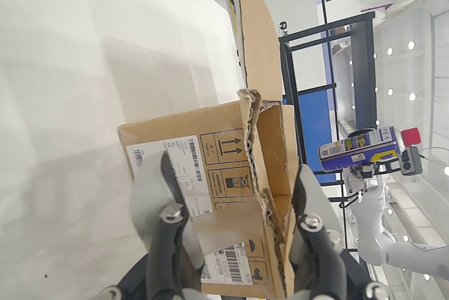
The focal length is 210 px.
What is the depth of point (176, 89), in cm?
35.2
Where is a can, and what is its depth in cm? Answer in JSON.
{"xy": [374, 146], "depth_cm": 41.7}
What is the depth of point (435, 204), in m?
4.929
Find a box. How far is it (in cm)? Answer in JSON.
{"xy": [234, 156], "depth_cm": 20.9}
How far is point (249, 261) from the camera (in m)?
0.242
